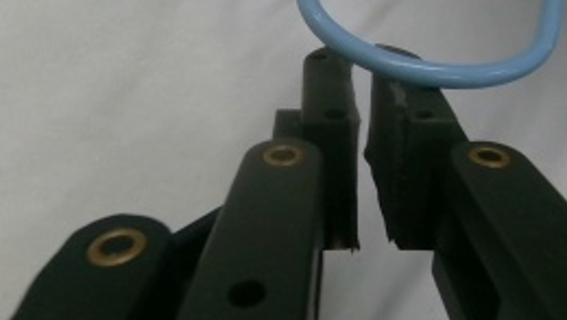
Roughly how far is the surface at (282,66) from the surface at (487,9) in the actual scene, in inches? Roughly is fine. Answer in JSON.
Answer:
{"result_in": 3}
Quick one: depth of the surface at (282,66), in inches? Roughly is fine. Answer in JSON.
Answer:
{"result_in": 6}
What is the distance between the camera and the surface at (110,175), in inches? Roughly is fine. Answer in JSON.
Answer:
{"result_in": 5}
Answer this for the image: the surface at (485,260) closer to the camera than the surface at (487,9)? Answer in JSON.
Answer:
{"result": true}
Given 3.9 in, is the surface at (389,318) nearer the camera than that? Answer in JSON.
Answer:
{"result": false}
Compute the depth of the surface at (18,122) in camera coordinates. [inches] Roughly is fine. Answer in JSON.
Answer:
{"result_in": 6}
